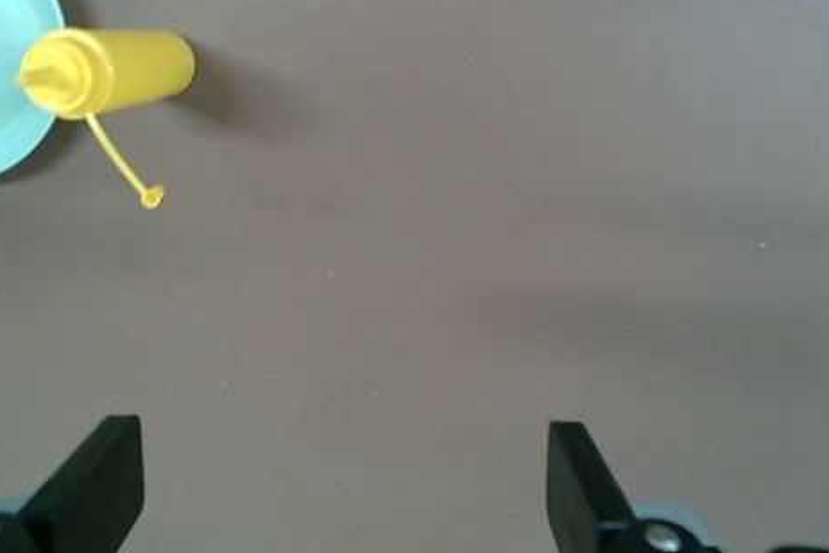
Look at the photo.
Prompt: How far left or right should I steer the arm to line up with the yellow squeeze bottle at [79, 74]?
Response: The lateral move that lines the hand up with the yellow squeeze bottle at [79, 74] is 14.9 centimeters left.

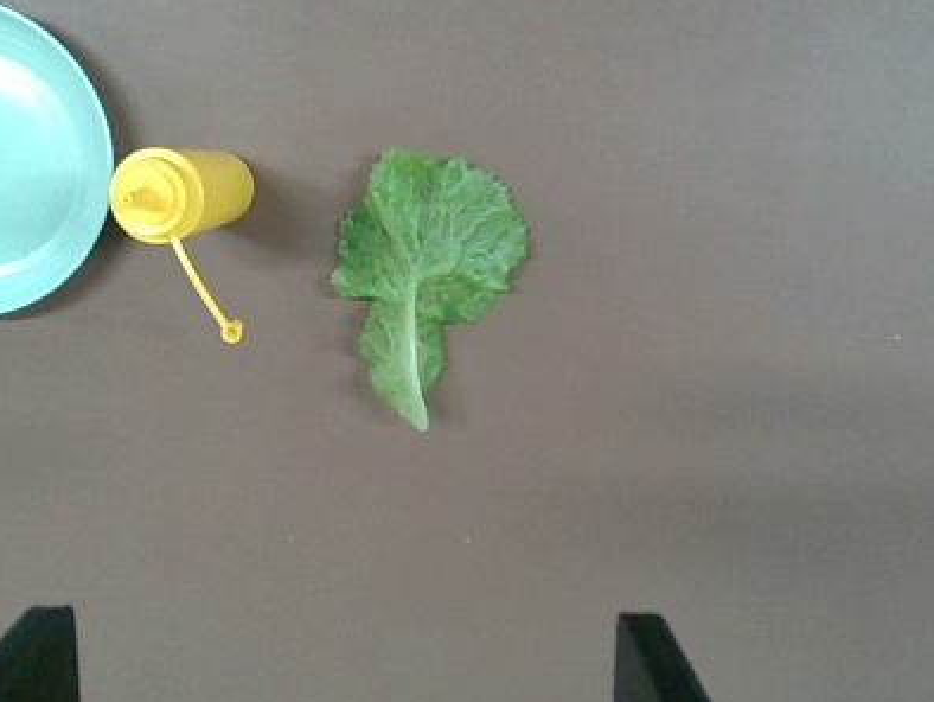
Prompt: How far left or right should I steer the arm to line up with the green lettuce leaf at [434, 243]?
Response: The lateral move that lines the hand up with the green lettuce leaf at [434, 243] is 2.6 centimeters right.

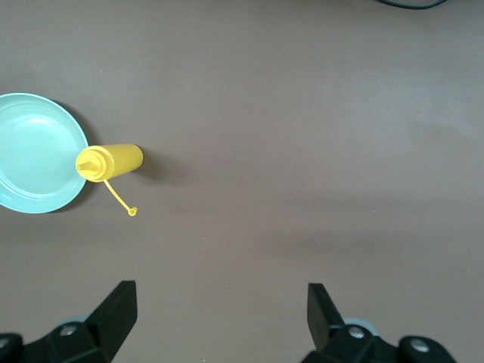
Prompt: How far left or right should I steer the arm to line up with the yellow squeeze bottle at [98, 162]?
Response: The lateral move that lines the hand up with the yellow squeeze bottle at [98, 162] is 16.9 centimeters left.

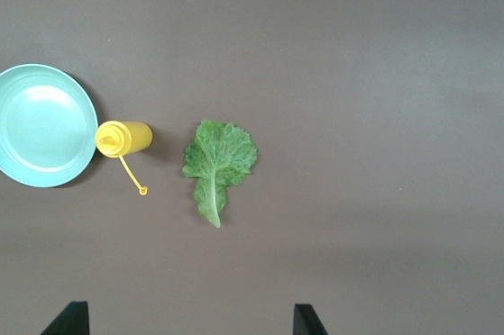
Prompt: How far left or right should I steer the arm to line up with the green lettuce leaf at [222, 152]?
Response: The lateral move that lines the hand up with the green lettuce leaf at [222, 152] is 2.2 centimeters right.

